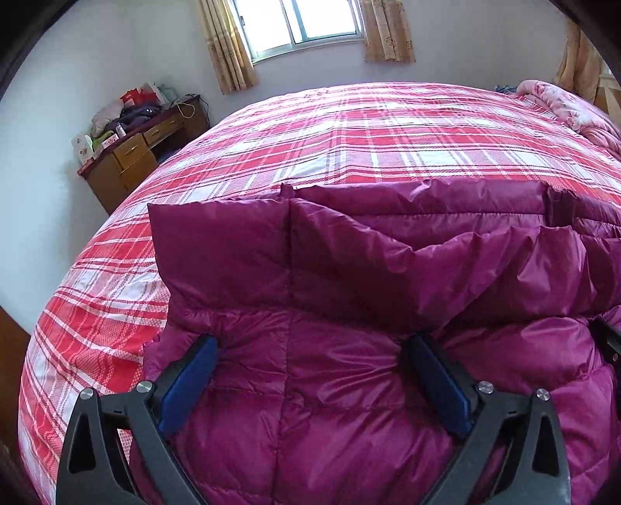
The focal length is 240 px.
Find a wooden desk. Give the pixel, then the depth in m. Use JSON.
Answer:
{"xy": [131, 155], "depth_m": 1.101}

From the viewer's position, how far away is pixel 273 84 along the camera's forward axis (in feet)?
4.954

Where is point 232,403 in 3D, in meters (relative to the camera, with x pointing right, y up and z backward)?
(-0.036, -0.060, -0.088)

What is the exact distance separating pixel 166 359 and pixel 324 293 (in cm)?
8.3

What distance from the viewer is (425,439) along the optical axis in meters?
0.065

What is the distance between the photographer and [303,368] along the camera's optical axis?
94 mm

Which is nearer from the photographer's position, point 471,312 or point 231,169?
point 471,312

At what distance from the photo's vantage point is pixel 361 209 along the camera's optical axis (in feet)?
0.306

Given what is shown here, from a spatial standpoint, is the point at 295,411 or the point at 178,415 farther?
the point at 295,411

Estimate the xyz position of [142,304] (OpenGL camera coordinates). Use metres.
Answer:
(-0.160, -0.035, -0.180)

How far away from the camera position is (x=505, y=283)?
0.249 ft

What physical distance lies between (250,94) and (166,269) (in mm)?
2142

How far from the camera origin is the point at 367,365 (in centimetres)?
9.2

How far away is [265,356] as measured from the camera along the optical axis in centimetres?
9.8

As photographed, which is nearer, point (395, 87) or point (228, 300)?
point (228, 300)

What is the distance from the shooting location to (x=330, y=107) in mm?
497

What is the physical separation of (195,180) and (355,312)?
0.366 metres

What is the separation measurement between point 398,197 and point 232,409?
4.46 inches
